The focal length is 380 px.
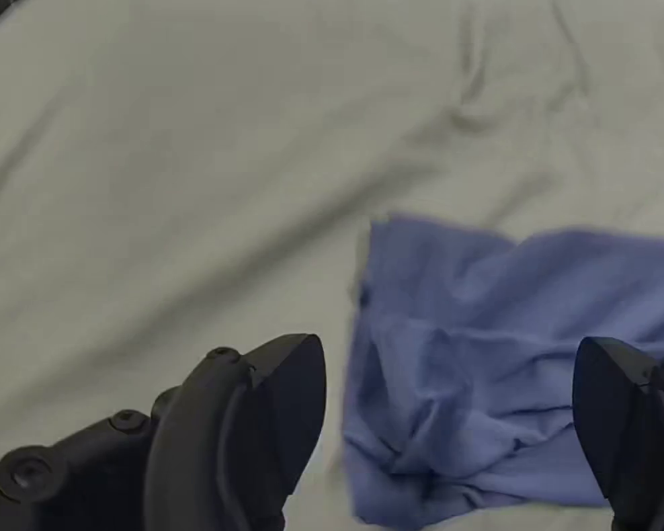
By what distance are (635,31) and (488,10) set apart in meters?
0.238

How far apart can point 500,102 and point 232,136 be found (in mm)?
206

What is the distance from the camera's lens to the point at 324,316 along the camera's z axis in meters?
0.203

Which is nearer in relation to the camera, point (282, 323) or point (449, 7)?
point (282, 323)

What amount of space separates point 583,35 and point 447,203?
0.321 metres

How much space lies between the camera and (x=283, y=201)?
0.230m

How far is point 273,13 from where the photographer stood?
33.6 centimetres

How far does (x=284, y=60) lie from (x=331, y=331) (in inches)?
8.95

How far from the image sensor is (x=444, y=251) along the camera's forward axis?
0.208 meters

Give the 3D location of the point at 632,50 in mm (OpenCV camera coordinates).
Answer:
(350, -250, 300)

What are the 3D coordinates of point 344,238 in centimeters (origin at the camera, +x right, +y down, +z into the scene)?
(0.7, -1.5, 21.7)

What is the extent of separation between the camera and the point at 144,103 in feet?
0.928

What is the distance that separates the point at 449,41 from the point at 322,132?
16.8cm

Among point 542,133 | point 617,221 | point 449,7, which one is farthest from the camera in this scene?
point 449,7

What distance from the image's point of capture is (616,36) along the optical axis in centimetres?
31.4

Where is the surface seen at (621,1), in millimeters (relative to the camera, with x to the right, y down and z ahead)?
(444, -413, 374)

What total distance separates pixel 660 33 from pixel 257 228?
598 mm

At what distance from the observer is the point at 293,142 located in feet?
0.822

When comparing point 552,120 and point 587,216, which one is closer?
point 587,216

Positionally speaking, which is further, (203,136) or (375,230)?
(203,136)

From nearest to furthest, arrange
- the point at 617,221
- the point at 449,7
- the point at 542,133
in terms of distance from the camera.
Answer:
the point at 617,221
the point at 542,133
the point at 449,7

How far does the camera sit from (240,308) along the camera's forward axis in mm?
208

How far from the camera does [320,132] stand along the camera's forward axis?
253 millimetres
